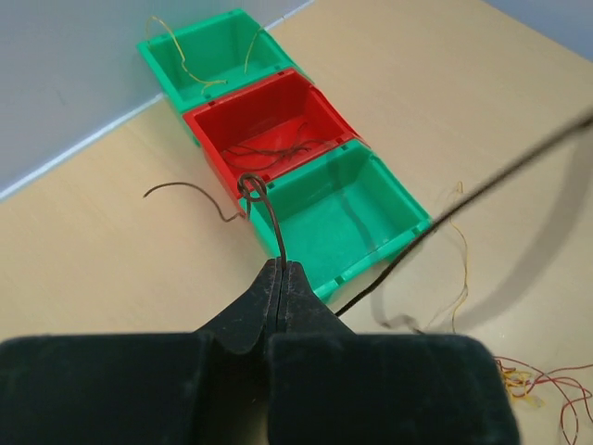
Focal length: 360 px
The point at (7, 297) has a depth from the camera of 0.365 m.
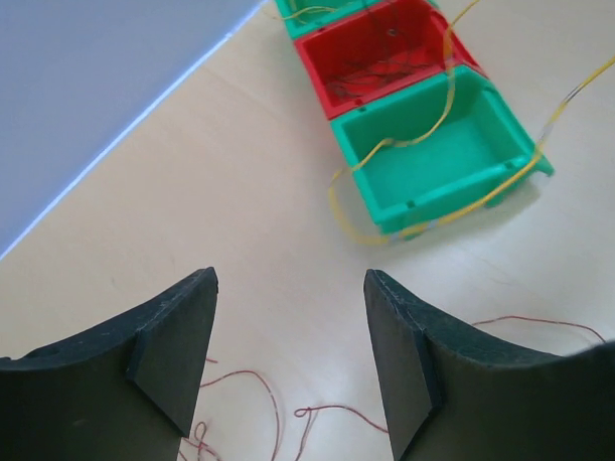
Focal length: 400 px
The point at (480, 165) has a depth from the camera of 0.417 m.
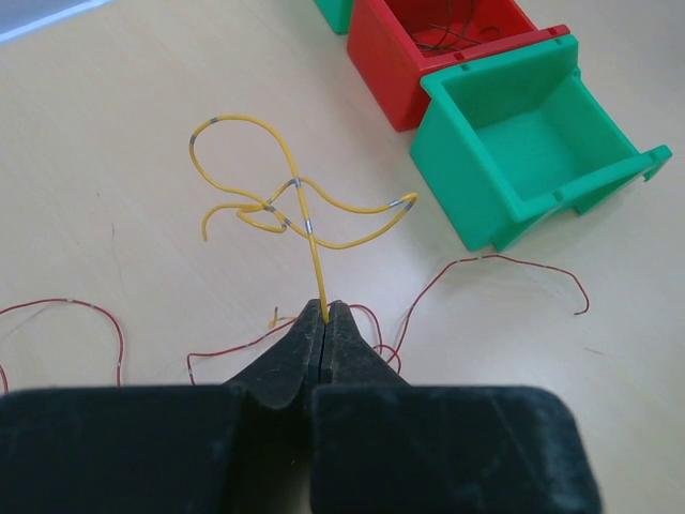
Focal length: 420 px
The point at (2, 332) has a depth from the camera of 0.259 m.
